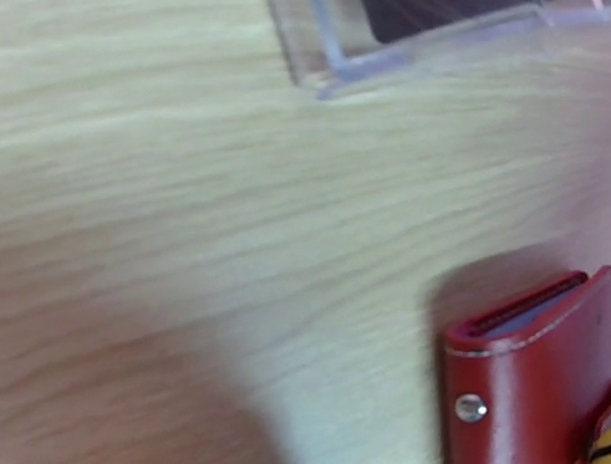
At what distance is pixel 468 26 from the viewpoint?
0.281 feet

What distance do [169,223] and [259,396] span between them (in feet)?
0.120

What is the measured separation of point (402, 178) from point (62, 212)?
0.070 metres

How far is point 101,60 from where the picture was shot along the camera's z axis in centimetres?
8.0

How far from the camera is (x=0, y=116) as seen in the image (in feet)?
0.234

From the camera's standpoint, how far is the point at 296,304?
3.92 inches

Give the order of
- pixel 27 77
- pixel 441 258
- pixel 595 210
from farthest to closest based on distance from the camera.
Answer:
pixel 595 210 → pixel 441 258 → pixel 27 77

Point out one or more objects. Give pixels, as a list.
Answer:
- clear rack (326,59)

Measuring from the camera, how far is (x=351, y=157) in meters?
0.106

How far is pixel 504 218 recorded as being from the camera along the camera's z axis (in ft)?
0.432

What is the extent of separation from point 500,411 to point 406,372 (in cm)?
2.4

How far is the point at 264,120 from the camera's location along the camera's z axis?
0.096 m

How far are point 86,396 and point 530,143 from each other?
0.420 feet

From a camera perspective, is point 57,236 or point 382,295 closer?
point 57,236

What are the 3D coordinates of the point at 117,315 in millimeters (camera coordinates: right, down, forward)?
(-31, 14, 82)

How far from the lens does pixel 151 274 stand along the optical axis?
8.5 cm

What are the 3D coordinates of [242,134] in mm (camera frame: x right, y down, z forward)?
(-11, -18, 93)

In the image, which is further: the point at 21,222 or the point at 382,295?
the point at 382,295
